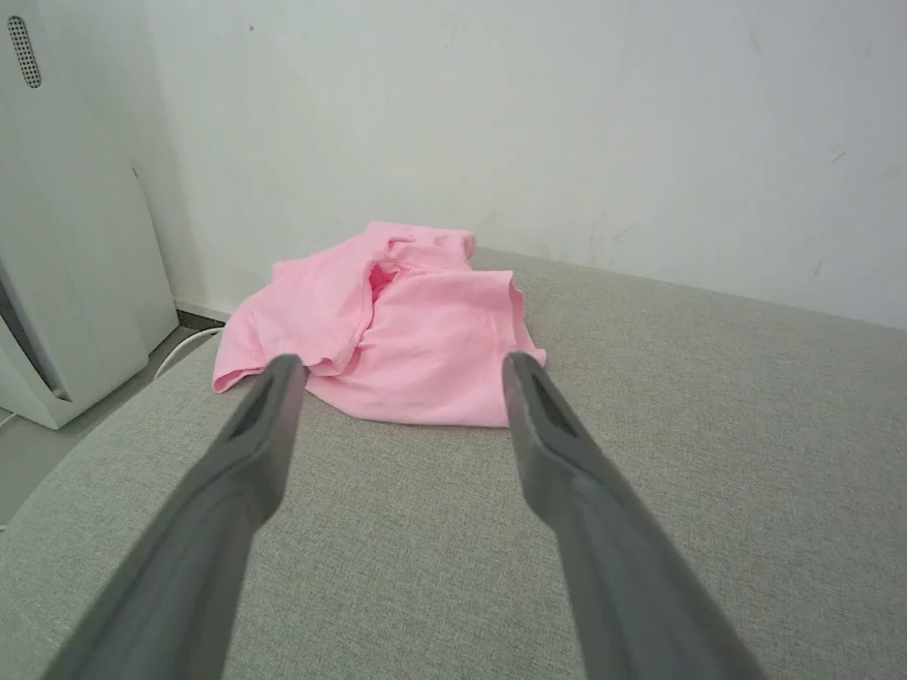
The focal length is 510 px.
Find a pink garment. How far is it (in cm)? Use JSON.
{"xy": [399, 321], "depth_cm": 34.5}
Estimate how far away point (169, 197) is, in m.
0.96
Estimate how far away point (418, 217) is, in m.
0.77
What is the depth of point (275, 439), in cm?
8.2
